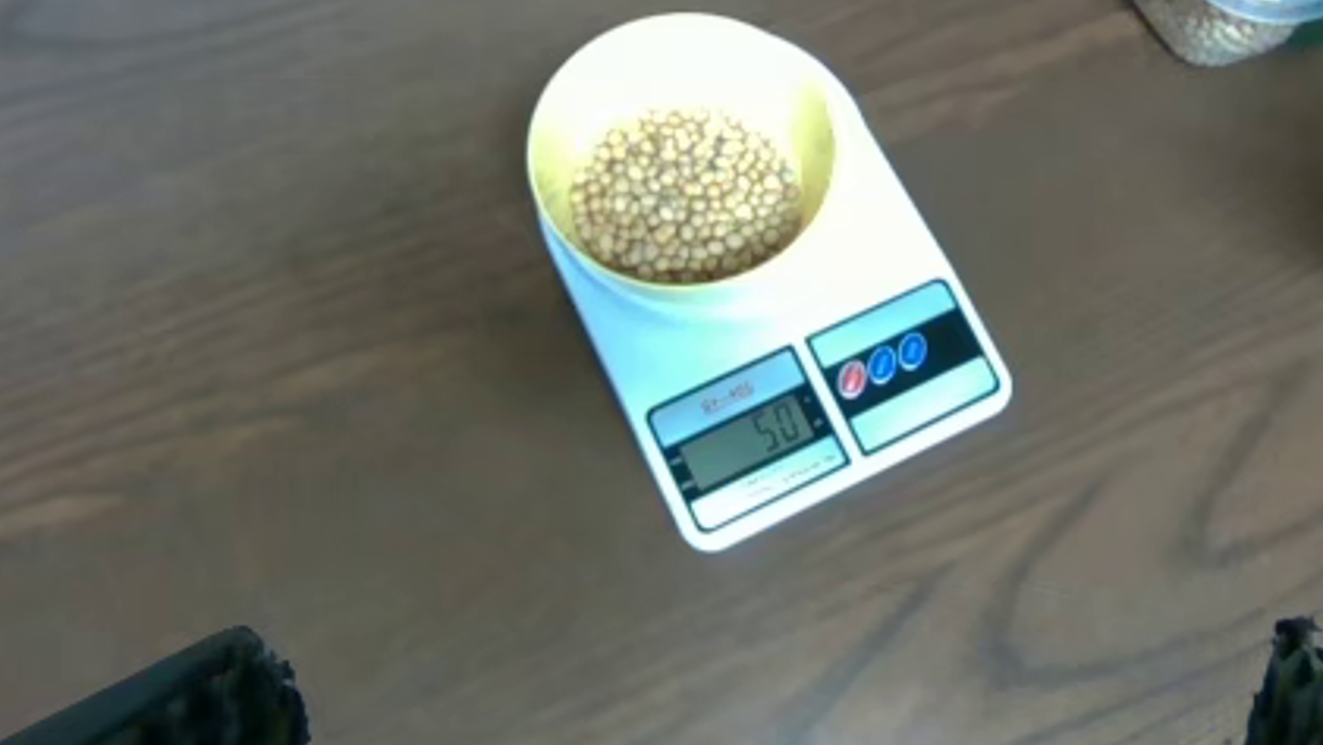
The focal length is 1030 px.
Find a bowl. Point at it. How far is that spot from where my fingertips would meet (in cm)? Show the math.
Where the fingertips would meet: pixel (773, 705), depth ≈ 9.5 cm
Bowl: pixel (564, 139), depth ≈ 40.5 cm
Ahead = object depth - fingertip depth = 40.5 - 9.5 = 31.0 cm
Right of the fingertips ≈ -8.6 cm
Down from the fingertips ≈ -11.4 cm
Total distance = √(ahead² + right² + down²) = √(31.0² + (-8.6)² + (-11.4)²) = 34.1 cm
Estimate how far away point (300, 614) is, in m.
0.398
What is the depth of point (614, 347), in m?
0.419
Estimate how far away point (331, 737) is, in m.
0.384
